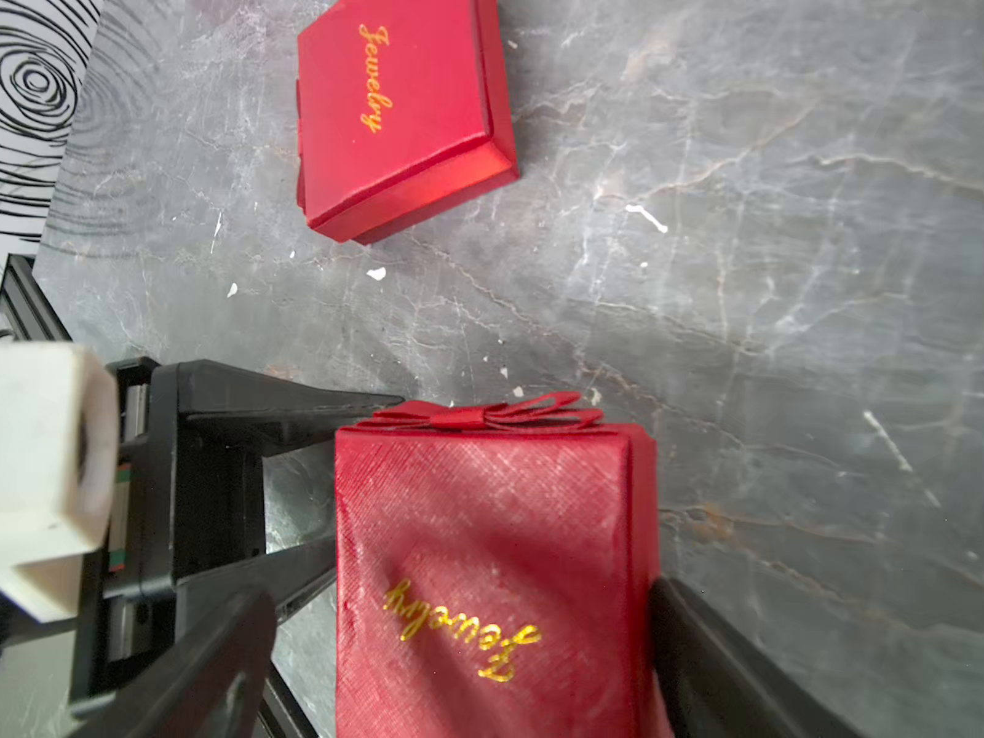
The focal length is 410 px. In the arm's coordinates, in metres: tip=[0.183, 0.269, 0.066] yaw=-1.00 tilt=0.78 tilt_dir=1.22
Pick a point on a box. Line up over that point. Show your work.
Box: at (486, 524)
Spot straight below the gripper: (463, 601)
Error right in the picture ≈ 0.006 m
Error up in the picture ≈ 0.016 m
Picture right, in the arm's axes = (cos(yaw), sin(yaw)) = (cos(-1.00), sin(-1.00)) = (0.540, -0.841)
Picture up, in the arm's axes = (-sin(yaw), cos(yaw)) = (0.841, 0.540)
Move = error right · picture right + error up · picture up = 0.006 · (0.540, -0.841) + 0.016 · (0.841, 0.540) = (0.017, 0.004) m
Goal = tip + move = (0.183, 0.269) + (0.017, 0.004) = (0.200, 0.273) m
Length of the move = √(0.017² + 0.004²) = 0.017 m
Already lined up (within 0.02 m)? 0.017 < 0.02, so yes
